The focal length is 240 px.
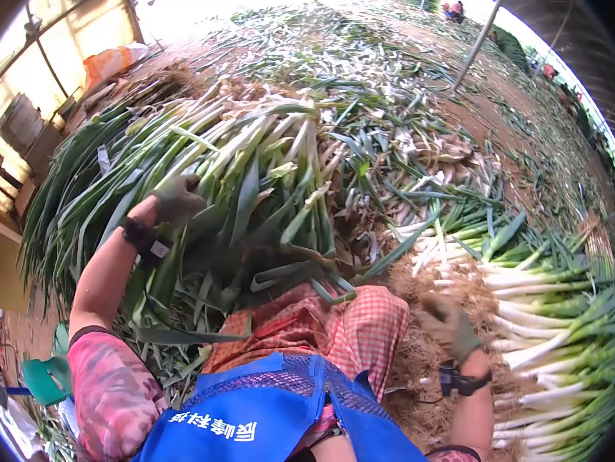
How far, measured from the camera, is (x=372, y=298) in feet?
1.74

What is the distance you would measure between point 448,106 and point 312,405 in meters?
2.11

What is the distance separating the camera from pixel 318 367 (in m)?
0.36

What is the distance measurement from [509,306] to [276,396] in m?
0.59

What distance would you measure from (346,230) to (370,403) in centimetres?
79.8

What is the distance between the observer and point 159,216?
326 mm

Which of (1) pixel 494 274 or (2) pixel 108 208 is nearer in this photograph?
(2) pixel 108 208

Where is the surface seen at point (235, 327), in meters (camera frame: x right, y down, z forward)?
(-0.174, 0.232, 0.521)

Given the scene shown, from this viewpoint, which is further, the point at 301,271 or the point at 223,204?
the point at 301,271

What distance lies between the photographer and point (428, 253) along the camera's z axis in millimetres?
832

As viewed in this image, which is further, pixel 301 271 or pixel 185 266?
pixel 301 271

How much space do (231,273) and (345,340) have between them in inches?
11.43

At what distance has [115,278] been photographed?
25.8 centimetres

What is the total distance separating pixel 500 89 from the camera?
2.13 meters

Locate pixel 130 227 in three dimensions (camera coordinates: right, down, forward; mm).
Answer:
(-256, -7, 273)

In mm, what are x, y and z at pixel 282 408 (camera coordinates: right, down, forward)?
(-24, 176, 185)

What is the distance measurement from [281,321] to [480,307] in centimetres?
49.4

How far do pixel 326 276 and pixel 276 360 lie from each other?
382 millimetres

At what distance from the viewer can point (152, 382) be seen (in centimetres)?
17.9

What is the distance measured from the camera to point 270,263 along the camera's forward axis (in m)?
0.58

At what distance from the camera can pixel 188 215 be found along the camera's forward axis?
0.38 metres
